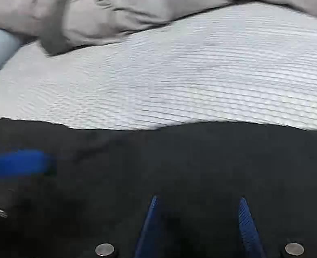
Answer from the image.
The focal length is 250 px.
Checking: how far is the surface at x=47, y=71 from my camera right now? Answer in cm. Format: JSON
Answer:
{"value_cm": 46.0}
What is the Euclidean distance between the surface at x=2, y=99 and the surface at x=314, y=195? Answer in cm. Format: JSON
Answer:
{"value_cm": 55.5}
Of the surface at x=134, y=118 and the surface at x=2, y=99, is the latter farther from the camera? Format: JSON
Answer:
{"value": true}
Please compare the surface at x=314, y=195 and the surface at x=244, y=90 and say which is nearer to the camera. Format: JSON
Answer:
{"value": "surface at x=314, y=195"}
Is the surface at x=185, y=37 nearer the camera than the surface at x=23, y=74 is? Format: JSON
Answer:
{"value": true}
